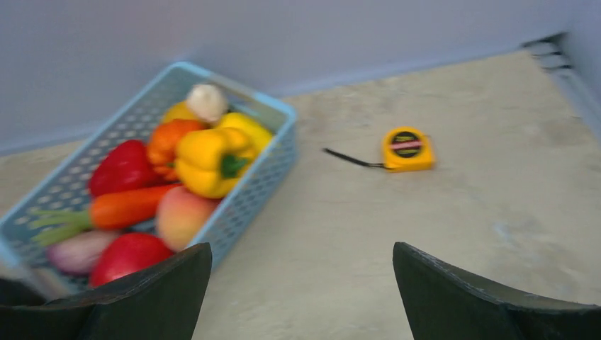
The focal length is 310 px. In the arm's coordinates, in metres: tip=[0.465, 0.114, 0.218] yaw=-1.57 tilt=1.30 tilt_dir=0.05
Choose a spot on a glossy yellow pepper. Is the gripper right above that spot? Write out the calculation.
Glossy yellow pepper: pixel (215, 152)
Where the gripper would land: (335, 311)
Offset right in the image ≈ -0.098 m
Offset up in the image ≈ 0.128 m
Image right, in the arm's axes = (cos(yaw), sin(yaw)) = (cos(-1.57), sin(-1.57)) = (0.001, -1.000)
Image up, in the arm's axes = (-sin(yaw), cos(yaw)) = (1.000, 0.001)
Move = offset right × image right + offset up × image up = -0.098 × (0.001, -1.000) + 0.128 × (1.000, 0.001) = (0.128, 0.098) m
Goal = tip + move = (0.465, 0.114) + (0.128, 0.098) = (0.593, 0.212) m
Distance to move = √(0.128² + 0.098²) = 0.161 m
Lined up (within 0.02 m)? 0.161 ≥ 0.02, so no
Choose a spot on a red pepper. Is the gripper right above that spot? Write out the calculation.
Red pepper: pixel (124, 173)
Where the gripper would land: (335, 311)
Offset right in the image ≈ -0.235 m
Offset up in the image ≈ 0.148 m
Image right, in the arm's axes = (cos(yaw), sin(yaw)) = (cos(-1.57), sin(-1.57)) = (0.001, -1.000)
Image up, in the arm's axes = (-sin(yaw), cos(yaw)) = (1.000, 0.001)
Move = offset right × image right + offset up × image up = -0.235 × (0.001, -1.000) + 0.148 × (1.000, 0.001) = (0.148, 0.235) m
Goal = tip + move = (0.465, 0.114) + (0.148, 0.235) = (0.613, 0.349) m
Distance to move = √(0.148² + 0.235²) = 0.278 m
Lined up (within 0.02 m)? 0.278 ≥ 0.02, so no
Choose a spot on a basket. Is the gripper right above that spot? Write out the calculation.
Basket: pixel (61, 193)
Where the gripper would land: (335, 311)
Offset right in the image ≈ -0.313 m
Offset up in the image ≈ 0.129 m
Image right, in the arm's axes = (cos(yaw), sin(yaw)) = (cos(-1.57), sin(-1.57)) = (0.001, -1.000)
Image up, in the arm's axes = (-sin(yaw), cos(yaw)) = (1.000, 0.001)
Move = offset right × image right + offset up × image up = -0.313 × (0.001, -1.000) + 0.129 × (1.000, 0.001) = (0.129, 0.313) m
Goal = tip + move = (0.465, 0.114) + (0.129, 0.313) = (0.594, 0.427) m
Distance to move = √(0.129² + 0.313²) = 0.339 m
Lined up (within 0.02 m)? 0.339 ≥ 0.02, so no
